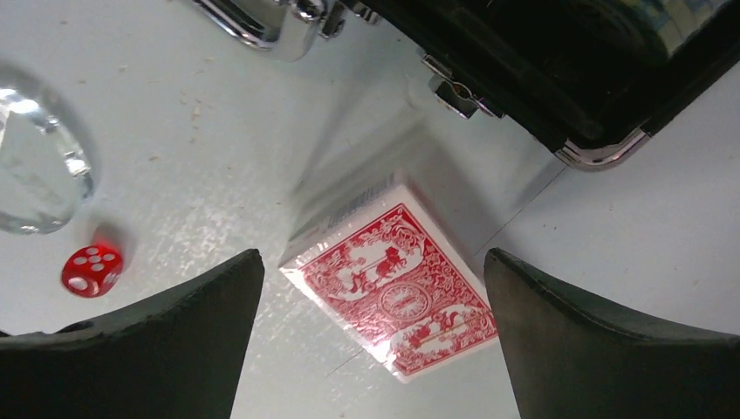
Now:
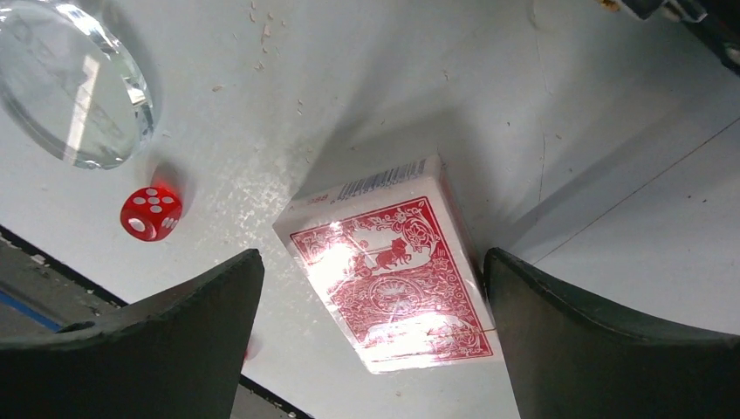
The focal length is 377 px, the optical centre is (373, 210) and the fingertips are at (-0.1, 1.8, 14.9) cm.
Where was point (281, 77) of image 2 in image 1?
[212, 147]
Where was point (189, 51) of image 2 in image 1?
[127, 128]
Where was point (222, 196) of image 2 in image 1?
[162, 250]
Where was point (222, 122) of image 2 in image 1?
[159, 186]
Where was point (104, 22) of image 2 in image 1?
[43, 103]
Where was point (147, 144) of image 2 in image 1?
[86, 207]
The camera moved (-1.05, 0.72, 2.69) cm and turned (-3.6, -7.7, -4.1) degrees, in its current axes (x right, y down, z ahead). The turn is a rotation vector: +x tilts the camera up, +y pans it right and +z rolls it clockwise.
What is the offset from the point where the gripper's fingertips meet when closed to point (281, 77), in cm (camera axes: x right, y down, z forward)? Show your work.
Match in image 1: (212, 147)
Lens distortion: small
With the camera's turn undone = (212, 147) rotated by (3.6, 7.7, 4.1) degrees = (273, 117)
Disparity in y = 117 - 77 = 40 px
Pixels from centre = 117 - 210 = -93 px
Depth = (focal length · move down - pixels from centre · move ahead) / disparity = (377 · 0.72 - (-93) · 2.69) / 40 = (271.44 - (-250.17)) / 40 = 521.61 / 40 = 13.0 cm
Right of the camera = (x - centre x) · depth / focal length = (281 - 373) · 13.0 / 377 = -3.2 cm
Down from the camera = (y - centre y) · depth / focal length = (77 - 210) · 13.0 / 377 = -4.6 cm
From the fingertips = (right, down, depth) - fingertips = (-3.2, -4.6, 13.0) - (-0.1, 1.8, 14.9) = (-3.1, -6.4, -1.9) cm
Between the fingers? no
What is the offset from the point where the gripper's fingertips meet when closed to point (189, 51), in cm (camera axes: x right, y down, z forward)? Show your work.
Match in image 1: (127, 128)
Lens distortion: small
With the camera's turn undone = (127, 128) rotated by (3.6, 7.7, 4.1) degrees = (197, 95)
Disparity in y = 95 - 51 = 44 px
Pixels from centre = 95 - 210 = -115 px
Depth = (focal length · move down - pixels from centre · move ahead) / disparity = (377 · 0.72 - (-115) · 2.69) / 44 = (271.44 - (-309.35)) / 44 = 580.79 / 44 = 13.2 cm
Right of the camera = (x - centre x) · depth / focal length = (189 - 373) · 13.2 / 377 = -6.4 cm
Down from the camera = (y - centre y) · depth / focal length = (51 - 210) · 13.2 / 377 = -5.6 cm
From the fingertips = (right, down, depth) - fingertips = (-6.4, -5.6, 13.2) - (-0.1, 1.8, 14.9) = (-6.3, -7.4, -1.7) cm
Between the fingers? no
